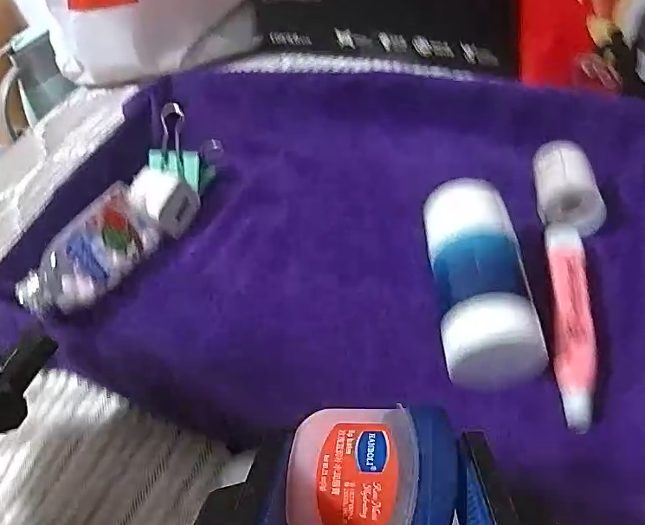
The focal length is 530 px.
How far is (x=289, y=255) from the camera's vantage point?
25.6cm

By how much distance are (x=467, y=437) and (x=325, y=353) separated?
112 millimetres

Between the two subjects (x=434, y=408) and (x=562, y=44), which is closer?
(x=434, y=408)

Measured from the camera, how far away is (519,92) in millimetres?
256

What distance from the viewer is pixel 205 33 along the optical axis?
1.340ft

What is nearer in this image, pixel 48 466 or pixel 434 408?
pixel 434 408

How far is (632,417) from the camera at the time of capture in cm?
15.3

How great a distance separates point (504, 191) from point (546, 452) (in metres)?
0.136

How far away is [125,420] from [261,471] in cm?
14.6

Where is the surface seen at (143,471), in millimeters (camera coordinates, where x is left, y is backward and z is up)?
(76, -201, -85)

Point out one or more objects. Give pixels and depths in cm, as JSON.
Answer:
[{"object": "small white cap", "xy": [569, 184], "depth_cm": 21.1}, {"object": "pink tube", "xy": [569, 318], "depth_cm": 18.5}, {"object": "small pink jar", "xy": [352, 482], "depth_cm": 10.2}]

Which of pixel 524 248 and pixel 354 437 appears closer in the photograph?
pixel 354 437

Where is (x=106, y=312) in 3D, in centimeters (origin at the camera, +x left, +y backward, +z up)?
(11.2, -26.0, -2.4)

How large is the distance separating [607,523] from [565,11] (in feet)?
0.863

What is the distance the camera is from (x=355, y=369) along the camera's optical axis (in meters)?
0.206

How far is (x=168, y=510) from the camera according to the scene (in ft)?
0.613

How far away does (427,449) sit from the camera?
0.103 meters

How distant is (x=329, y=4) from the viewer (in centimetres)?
36.1
